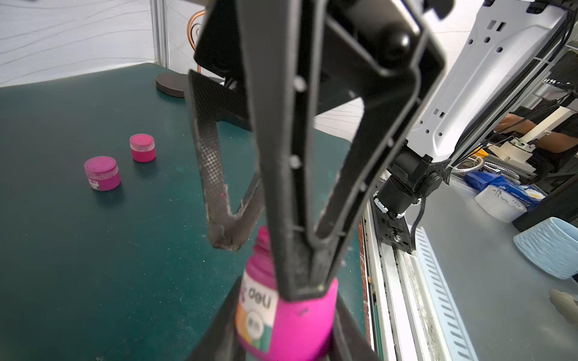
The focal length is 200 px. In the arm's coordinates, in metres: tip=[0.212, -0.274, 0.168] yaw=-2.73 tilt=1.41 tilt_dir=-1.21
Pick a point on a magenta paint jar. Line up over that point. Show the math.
Magenta paint jar: pixel (302, 319)
Going straight down, the gripper lands: below the image
Gap right in the image ≈ -0.003 m
Gap up in the image ≈ -0.023 m (measured in the arm's xy plane; from this camera angle, the point appears above the landing spot)
Image right, in the arm's axes = (cos(yaw), sin(yaw)) = (cos(-2.73), sin(-2.73)) = (-0.916, -0.400)
Image up, in the arm's axes = (-sin(yaw), cos(yaw)) = (0.400, -0.916)
Move = gap right · image right + gap up · image up = -0.003 · (-0.916, -0.400) + (-0.023) · (0.400, -0.916) = (-0.006, 0.022) m
Goal = tip + move = (0.212, -0.274) + (-0.006, 0.022) = (0.206, -0.252) m
Length of the move = √((-0.006)² + 0.022²) = 0.023 m
Lined up to begin with (within 0.02 m)? 0.023 ≥ 0.02, so no
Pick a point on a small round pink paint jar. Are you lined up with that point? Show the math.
Small round pink paint jar: pixel (141, 140)
Going straight down, the gripper lands: below the image
Gap right in the image ≈ -0.208 m
Gap up in the image ≈ 0.248 m
Image right, in the arm's axes = (cos(yaw), sin(yaw)) = (cos(-2.73), sin(-2.73)) = (-0.916, -0.400)
Image up, in the arm's axes = (-sin(yaw), cos(yaw)) = (0.400, -0.916)
Move = gap right · image right + gap up · image up = -0.208 · (-0.916, -0.400) + 0.248 · (0.400, -0.916) = (0.290, -0.144) m
Goal = tip + move = (0.212, -0.274) + (0.290, -0.144) = (0.502, -0.418) m
Length of the move = √(0.290² + (-0.144)²) = 0.324 m
Lined up (within 0.02 m)? 0.324 ≥ 0.02, so no
